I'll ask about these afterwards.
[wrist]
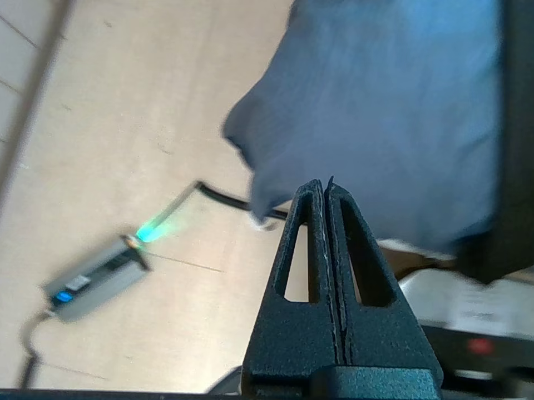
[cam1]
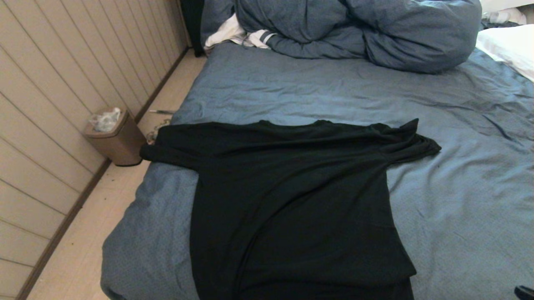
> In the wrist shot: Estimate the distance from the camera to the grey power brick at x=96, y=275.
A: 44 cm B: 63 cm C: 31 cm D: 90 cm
D: 90 cm
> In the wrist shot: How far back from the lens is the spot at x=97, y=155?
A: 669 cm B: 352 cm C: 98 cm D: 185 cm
C: 98 cm
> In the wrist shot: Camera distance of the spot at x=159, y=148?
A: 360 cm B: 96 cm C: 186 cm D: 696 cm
B: 96 cm
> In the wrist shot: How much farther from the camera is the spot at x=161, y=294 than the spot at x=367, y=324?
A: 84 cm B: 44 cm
A: 84 cm
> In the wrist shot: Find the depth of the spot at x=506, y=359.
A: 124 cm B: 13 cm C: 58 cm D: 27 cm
C: 58 cm
